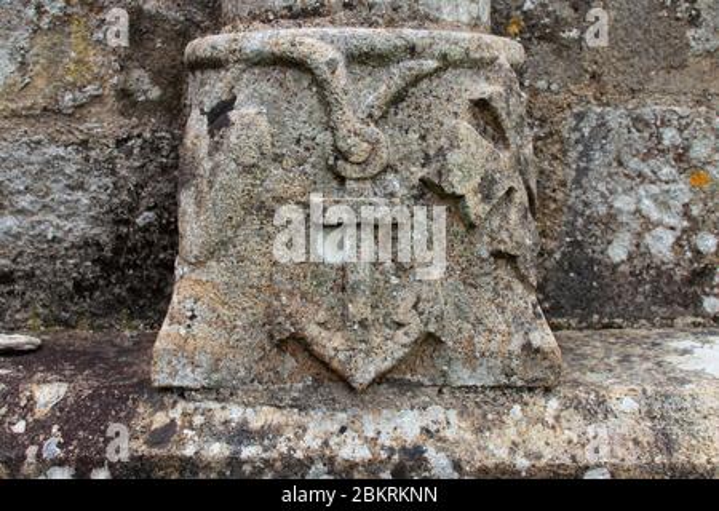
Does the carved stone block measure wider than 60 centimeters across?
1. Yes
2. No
2. No
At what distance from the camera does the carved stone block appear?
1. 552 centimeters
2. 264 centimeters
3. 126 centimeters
3. 126 centimeters
